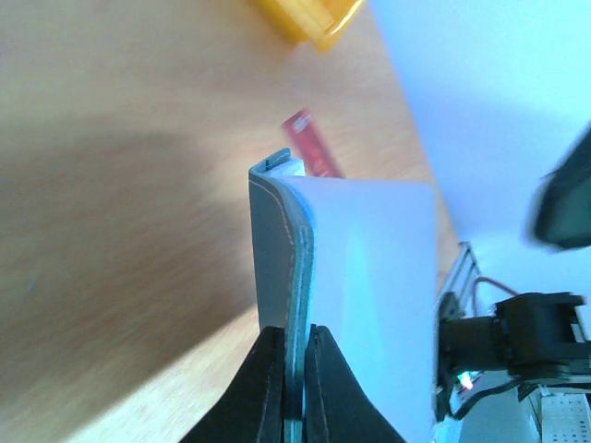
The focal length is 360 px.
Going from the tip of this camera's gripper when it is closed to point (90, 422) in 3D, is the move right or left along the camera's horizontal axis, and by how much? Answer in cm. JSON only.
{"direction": "left", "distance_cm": 8.5}

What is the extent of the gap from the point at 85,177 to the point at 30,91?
0.148ft

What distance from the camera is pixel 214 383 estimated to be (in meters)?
0.20

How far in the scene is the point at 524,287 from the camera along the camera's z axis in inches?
26.58

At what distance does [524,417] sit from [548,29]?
66.7 centimetres

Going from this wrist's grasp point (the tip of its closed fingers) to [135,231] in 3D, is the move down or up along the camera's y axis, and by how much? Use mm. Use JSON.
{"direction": "up", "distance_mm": 27}

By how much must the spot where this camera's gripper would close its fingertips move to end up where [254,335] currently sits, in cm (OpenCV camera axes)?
(-2.5, 4.0, 13.5)

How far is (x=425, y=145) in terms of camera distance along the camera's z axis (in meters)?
0.69

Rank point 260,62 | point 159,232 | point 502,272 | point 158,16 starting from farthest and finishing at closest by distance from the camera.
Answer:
point 502,272, point 260,62, point 158,16, point 159,232

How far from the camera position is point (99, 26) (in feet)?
0.67

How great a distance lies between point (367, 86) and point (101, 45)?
0.39 m

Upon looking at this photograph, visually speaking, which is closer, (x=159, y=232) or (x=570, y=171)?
(x=570, y=171)

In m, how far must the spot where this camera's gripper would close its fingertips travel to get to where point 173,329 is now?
0.12

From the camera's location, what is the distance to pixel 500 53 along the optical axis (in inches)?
23.20

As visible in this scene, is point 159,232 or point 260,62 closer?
point 159,232

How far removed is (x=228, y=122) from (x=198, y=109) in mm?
27

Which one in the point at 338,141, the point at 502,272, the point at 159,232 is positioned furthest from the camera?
the point at 502,272

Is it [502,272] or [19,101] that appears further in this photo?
[502,272]

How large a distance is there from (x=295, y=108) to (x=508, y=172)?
47.3cm

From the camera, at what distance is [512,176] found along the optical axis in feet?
2.07

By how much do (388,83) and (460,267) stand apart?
337 millimetres

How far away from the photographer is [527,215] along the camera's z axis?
0.64 metres

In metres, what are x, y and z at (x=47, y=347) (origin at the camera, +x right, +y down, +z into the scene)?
(-0.099, 0.052, 0.145)

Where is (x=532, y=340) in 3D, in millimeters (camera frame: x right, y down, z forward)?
(242, 123, 362)

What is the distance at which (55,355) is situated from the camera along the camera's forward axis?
0.15 metres

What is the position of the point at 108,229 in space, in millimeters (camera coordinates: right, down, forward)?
(-90, 5, 177)

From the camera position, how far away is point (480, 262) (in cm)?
70.5
